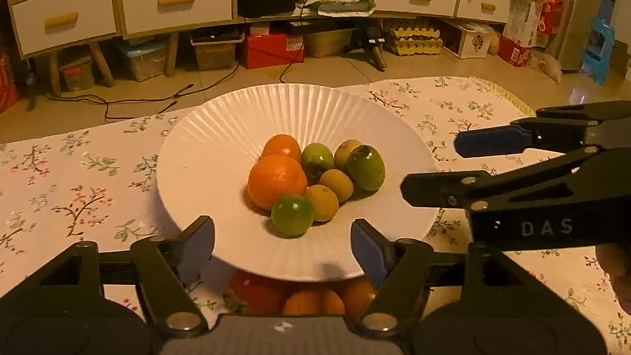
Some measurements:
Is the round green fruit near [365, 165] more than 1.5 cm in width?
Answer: yes
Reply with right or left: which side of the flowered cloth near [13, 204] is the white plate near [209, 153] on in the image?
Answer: right
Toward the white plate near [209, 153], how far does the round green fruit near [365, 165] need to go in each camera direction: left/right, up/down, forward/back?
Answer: 11.8 cm to the left / 0.8 cm up / 2.9 cm forward
